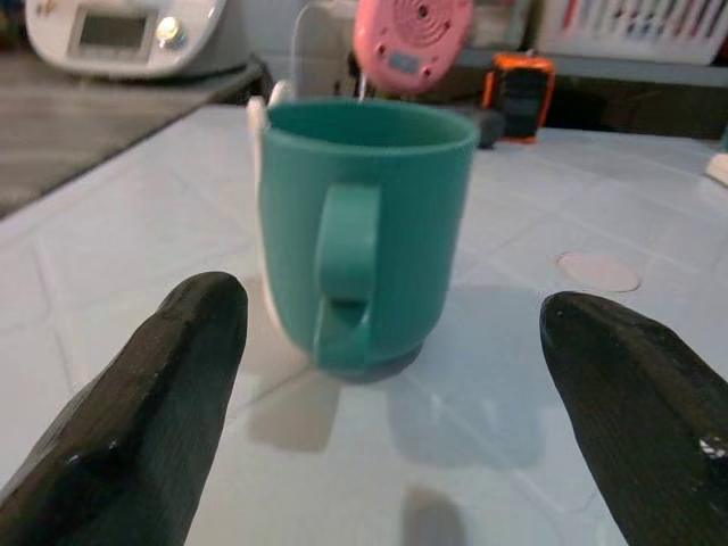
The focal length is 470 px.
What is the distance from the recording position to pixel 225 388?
0.088 meters

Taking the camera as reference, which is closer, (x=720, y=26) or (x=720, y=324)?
(x=720, y=324)

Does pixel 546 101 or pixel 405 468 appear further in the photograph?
pixel 546 101

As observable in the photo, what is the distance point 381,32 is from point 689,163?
36.8 centimetres

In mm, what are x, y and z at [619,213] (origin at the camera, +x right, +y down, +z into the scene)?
(201, -46, 359)

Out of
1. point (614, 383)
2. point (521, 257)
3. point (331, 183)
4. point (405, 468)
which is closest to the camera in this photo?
point (614, 383)

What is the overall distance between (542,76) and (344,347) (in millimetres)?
464

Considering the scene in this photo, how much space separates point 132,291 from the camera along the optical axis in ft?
0.759

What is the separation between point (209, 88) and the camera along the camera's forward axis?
0.669 meters

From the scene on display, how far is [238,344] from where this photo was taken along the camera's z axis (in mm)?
96

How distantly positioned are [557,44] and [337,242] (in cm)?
55.9

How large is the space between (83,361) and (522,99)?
478 mm

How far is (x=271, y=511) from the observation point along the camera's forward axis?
13.8 cm

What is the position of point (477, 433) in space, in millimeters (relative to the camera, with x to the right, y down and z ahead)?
(41, 59, 167)

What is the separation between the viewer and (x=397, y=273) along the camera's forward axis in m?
0.151

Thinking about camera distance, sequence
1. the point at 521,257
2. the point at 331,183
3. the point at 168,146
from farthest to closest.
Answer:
1. the point at 168,146
2. the point at 521,257
3. the point at 331,183

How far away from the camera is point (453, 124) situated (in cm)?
17.9

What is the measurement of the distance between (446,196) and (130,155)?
14.28 inches

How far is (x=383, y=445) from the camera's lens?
16.1 cm

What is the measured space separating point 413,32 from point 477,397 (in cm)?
44.8

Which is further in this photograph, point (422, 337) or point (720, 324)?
point (720, 324)

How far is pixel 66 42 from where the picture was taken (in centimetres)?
63.3

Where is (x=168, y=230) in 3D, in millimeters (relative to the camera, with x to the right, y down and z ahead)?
(-125, -26, 291)
